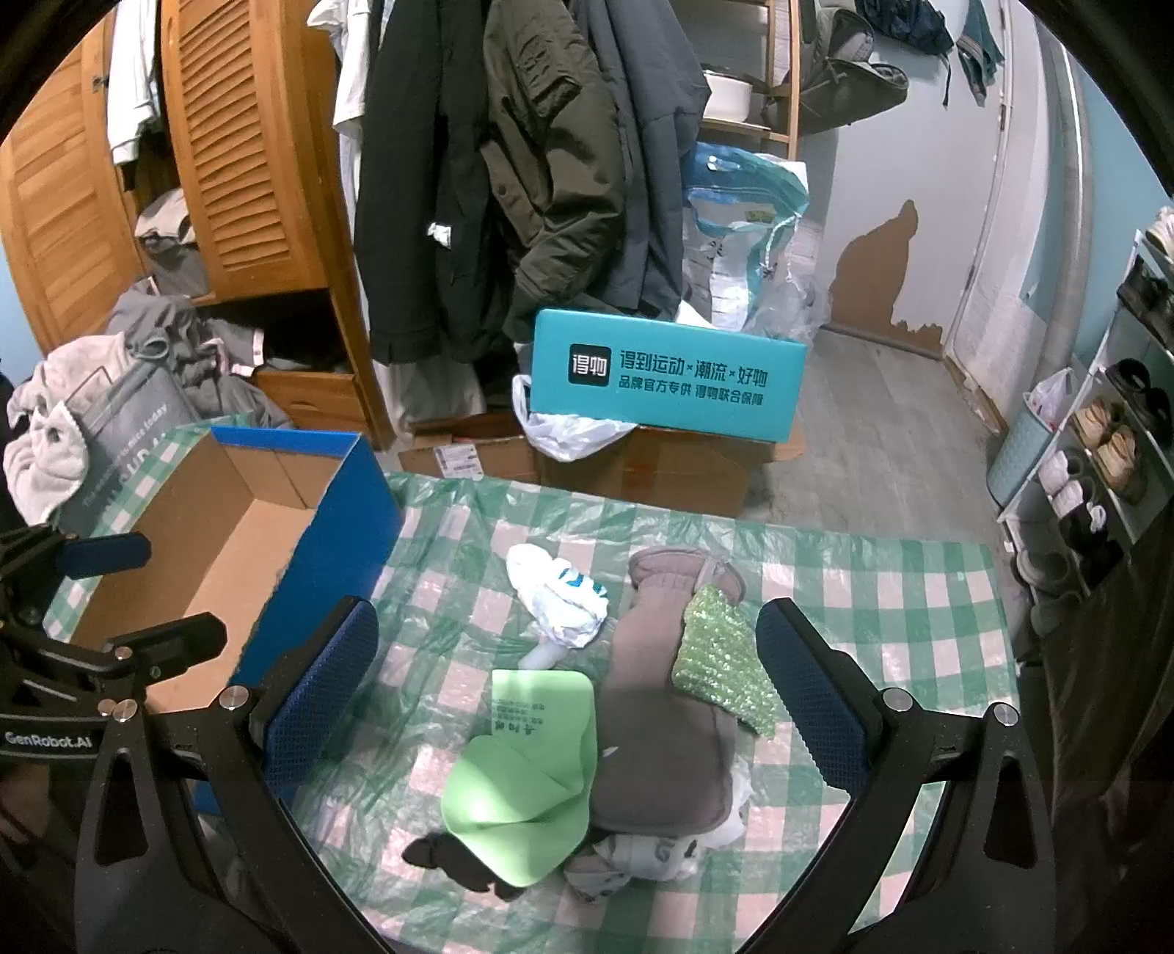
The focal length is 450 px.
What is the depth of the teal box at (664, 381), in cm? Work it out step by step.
True size ≈ 13.2 cm
Endpoints: (659, 426), (673, 322)
Size in the image = √((673 − 659)² + (426 − 322)²) = 105 px
Depth = focal length × true size / size in the image = 450 × 13.2 / 105 = 56.6 cm
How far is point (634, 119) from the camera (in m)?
0.409
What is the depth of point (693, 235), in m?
0.494
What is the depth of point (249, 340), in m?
0.892
